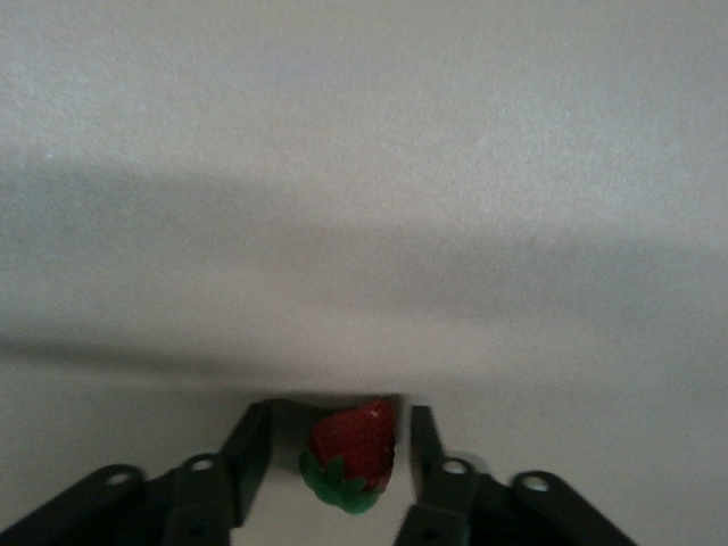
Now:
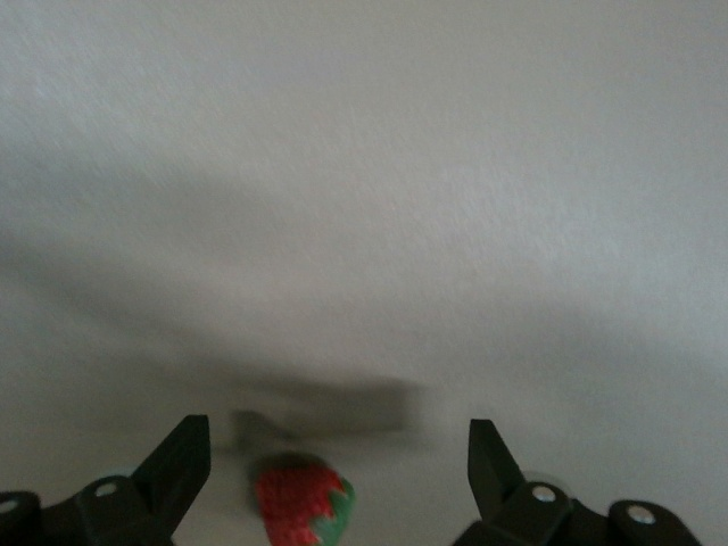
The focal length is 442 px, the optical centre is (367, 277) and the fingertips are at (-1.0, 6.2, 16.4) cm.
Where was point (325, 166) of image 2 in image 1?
[353, 162]
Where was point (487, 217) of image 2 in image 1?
[540, 178]
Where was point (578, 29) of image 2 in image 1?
out of view
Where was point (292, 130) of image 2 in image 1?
[311, 131]
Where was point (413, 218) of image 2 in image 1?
[457, 196]
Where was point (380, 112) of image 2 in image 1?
[400, 89]
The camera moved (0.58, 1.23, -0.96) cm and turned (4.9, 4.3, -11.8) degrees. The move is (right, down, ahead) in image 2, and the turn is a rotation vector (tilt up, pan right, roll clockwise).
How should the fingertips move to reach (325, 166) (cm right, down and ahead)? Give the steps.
Match in image 1: (353, 162)
Lens distortion: small
Without the rotation = (353, 162) rotated by (-4.9, -4.3, 11.8) degrees = (340, 197)
Disparity in y = 197 - 166 = 31 px
Pixels from centre = 197 - 277 = -80 px
Depth = (focal length * move down - pixels from centre * move ahead) / disparity = (442 * 1.23 - (-80) * (-0.96)) / 31 = (543.66 - 76.8) / 31 = 466.86 / 31 = 15.1 cm
Right of the camera = (x - centre x) * depth / focal length = (325 - 367) * 15.1 / 442 = -1.4 cm
Down from the camera = (y - centre y) * depth / focal length = (166 - 277) * 15.1 / 442 = -3.8 cm
Offset = (right, down, depth) - fingertips = (-1.4, -3.8, 15.1) - (-1.0, 6.2, 16.4) = (-0.4, -10.0, -1.3) cm
Between the fingers? no
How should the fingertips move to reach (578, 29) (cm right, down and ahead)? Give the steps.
Match in image 1: out of view, so can't triangulate
Depth ~ 16.0 cm
Right of the camera = (x - centre x) * depth / focal length = (578 - 367) * 16.0 / 442 = 7.6 cm
Down from the camera = (y - centre y) * depth / focal length = (29 - 277) * 16.0 / 442 = -9.0 cm
Offset = (right, down, depth) - fingertips = (7.6, -9.0, 16.0) - (-1.0, 6.2, 16.4) = (8.6, -15.2, -0.4) cm
Between the fingers? no
